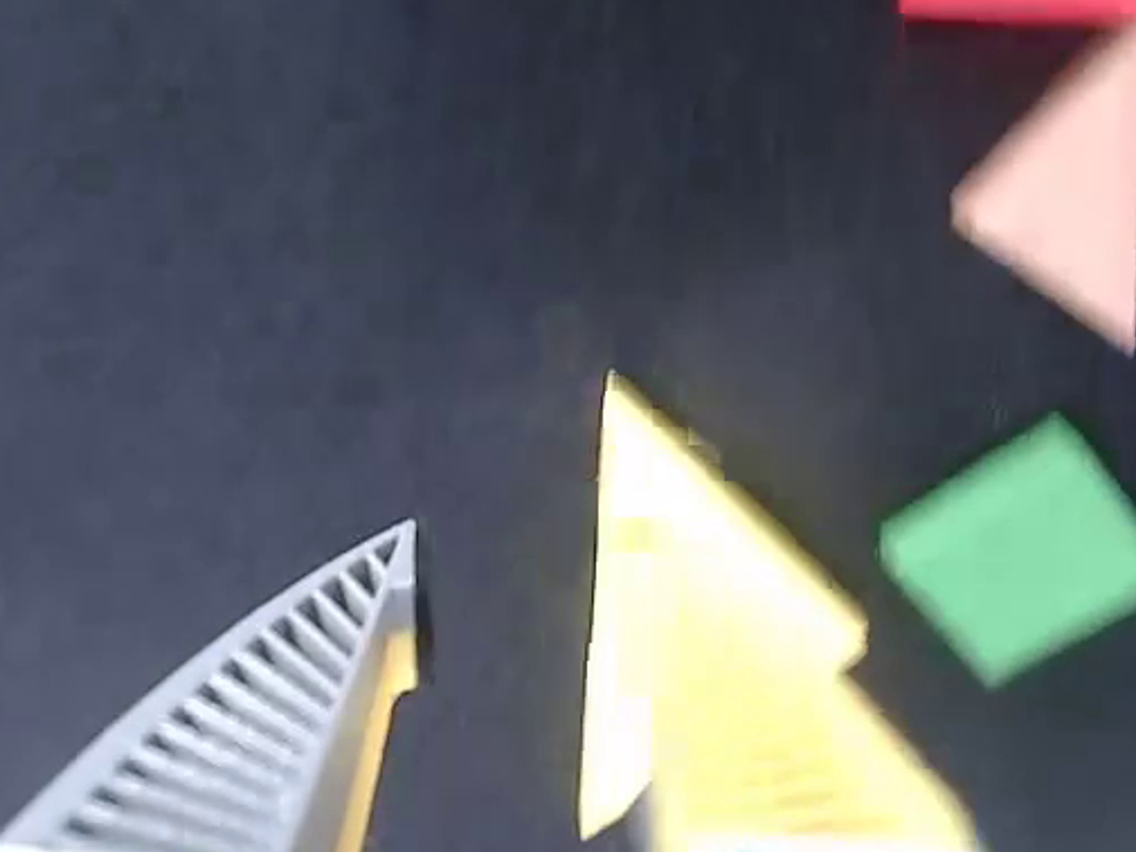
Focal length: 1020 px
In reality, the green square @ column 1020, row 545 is 4cm wide.
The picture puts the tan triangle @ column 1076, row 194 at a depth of 15cm.
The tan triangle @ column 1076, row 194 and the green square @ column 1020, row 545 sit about 6cm from each other.
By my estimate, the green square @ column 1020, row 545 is 18cm from the camera.
